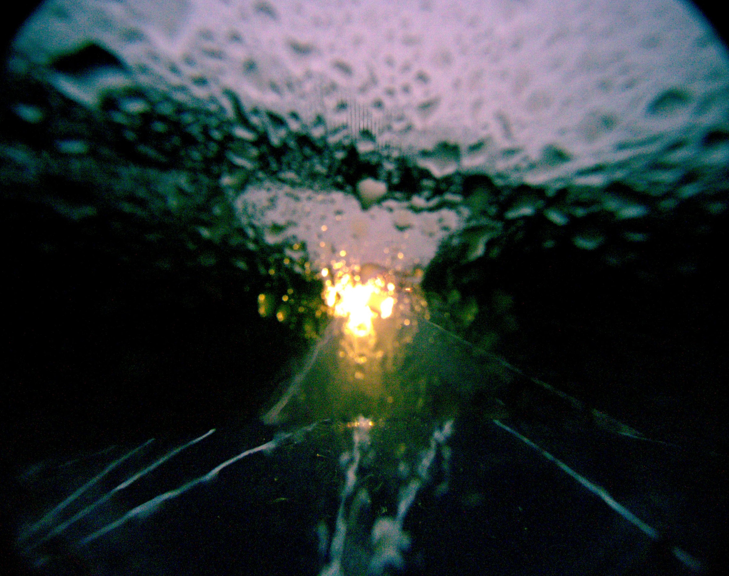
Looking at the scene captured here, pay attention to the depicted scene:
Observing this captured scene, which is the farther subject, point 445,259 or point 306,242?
point 445,259

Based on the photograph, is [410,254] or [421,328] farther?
[421,328]

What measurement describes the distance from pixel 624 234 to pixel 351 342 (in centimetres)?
2038

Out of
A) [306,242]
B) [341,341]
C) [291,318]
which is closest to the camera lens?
[341,341]

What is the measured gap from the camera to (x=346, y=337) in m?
8.40

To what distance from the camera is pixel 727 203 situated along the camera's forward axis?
11.6 m

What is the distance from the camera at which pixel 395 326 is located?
32.8 ft

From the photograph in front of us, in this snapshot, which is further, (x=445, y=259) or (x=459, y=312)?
(x=445, y=259)

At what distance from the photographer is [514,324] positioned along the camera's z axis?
9.35 metres

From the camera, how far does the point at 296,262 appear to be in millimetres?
25513

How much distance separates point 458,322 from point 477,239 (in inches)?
1101

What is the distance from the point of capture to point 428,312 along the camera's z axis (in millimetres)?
14404

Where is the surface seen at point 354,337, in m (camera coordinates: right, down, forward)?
(-0.36, 1.46, 7.95)

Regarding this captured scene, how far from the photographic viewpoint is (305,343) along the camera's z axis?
8032 mm

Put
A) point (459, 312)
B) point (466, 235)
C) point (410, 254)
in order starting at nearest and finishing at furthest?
point (410, 254)
point (459, 312)
point (466, 235)

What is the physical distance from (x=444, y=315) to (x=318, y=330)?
6143mm

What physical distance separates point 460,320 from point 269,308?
1042cm

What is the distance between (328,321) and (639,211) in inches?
811

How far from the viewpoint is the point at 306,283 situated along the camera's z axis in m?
33.4

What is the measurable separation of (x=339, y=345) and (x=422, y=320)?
490cm

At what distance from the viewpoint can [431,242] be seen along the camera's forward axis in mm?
42757

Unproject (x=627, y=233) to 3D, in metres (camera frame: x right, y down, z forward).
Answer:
(17.12, -3.78, 16.73)

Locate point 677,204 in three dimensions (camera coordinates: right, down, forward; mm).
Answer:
(28912, -8001, 23790)
